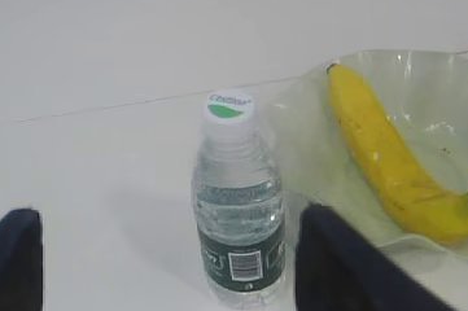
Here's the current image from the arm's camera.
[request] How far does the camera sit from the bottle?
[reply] 15.1 inches
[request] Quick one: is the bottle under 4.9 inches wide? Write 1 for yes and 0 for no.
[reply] 1
